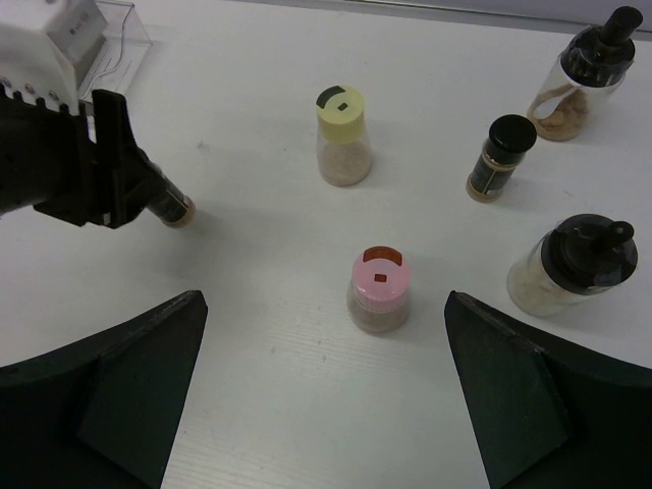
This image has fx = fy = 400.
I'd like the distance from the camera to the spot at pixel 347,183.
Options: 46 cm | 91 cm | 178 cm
46 cm
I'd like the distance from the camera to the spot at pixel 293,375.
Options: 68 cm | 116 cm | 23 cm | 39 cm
39 cm
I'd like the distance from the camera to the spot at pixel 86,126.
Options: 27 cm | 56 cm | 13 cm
27 cm
